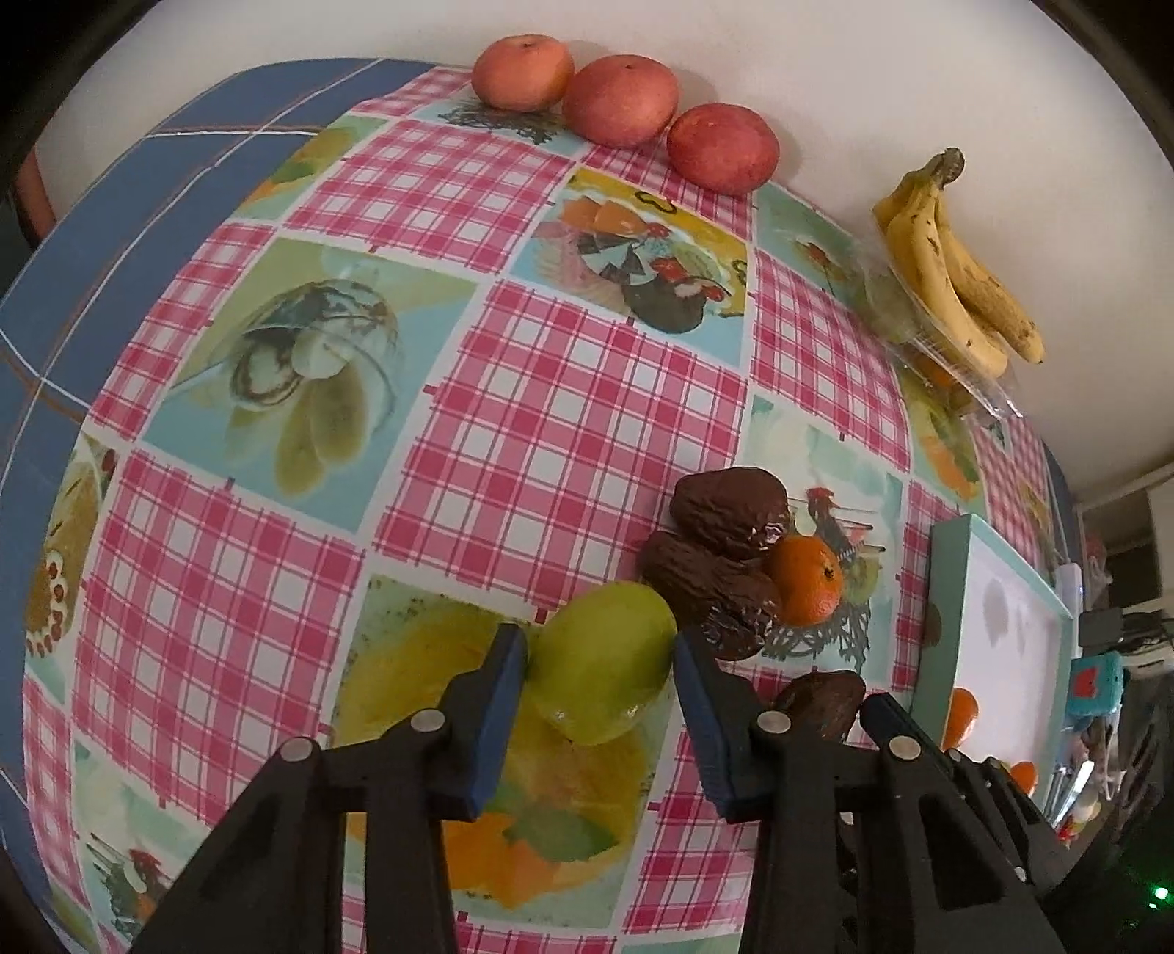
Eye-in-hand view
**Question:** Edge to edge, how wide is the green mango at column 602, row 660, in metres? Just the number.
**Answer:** 0.038

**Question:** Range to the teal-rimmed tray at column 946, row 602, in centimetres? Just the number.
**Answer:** 18.7

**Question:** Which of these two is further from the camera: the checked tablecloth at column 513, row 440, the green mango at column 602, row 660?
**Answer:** checked tablecloth

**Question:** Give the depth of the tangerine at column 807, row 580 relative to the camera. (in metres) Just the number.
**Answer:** 0.152

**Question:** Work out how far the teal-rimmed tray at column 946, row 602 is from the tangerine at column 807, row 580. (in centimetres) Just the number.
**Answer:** 12.0

